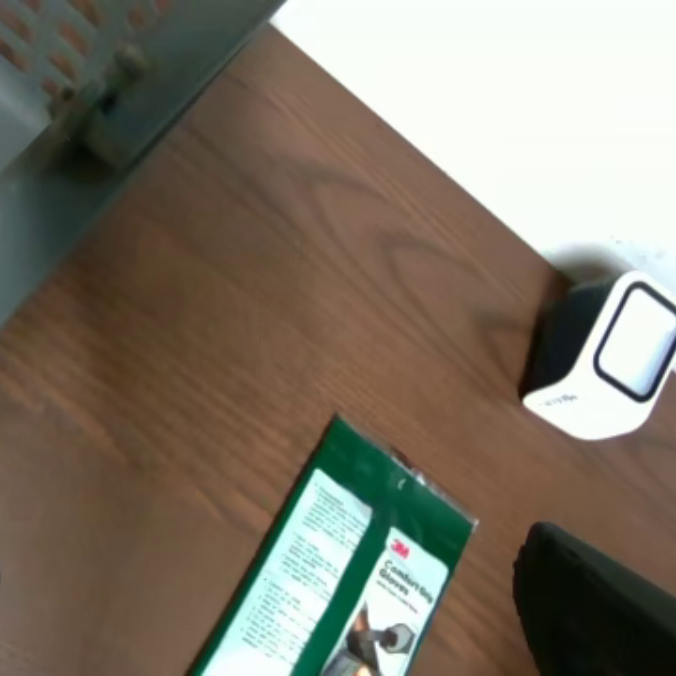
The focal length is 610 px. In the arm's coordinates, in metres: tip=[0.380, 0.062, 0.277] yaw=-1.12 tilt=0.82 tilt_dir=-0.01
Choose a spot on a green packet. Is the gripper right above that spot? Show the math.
Green packet: pixel (333, 607)
Where the gripper would land: (34, 512)
Offset right in the picture ≈ 0.187 m
Offset up in the picture ≈ -0.058 m
Picture right, in the arm's axes = (cos(yaw), sin(yaw)) = (cos(-1.12), sin(-1.12)) = (0.436, -0.900)
Picture up, in the arm's axes = (-sin(yaw), cos(yaw)) = (0.900, 0.436)
Move = offset right * picture right + offset up * picture up = 0.187 * (0.436, -0.900) + (-0.058) * (0.900, 0.436) = (0.029, -0.194) m
New position = tip + move = (0.380, 0.062) + (0.029, -0.194) = (0.409, -0.132) m
Distance to move = sqrt(0.029^2 + (-0.194)^2) = 0.196 m
Lined up (within 0.02 m)? 0.196 >= 0.02, so no
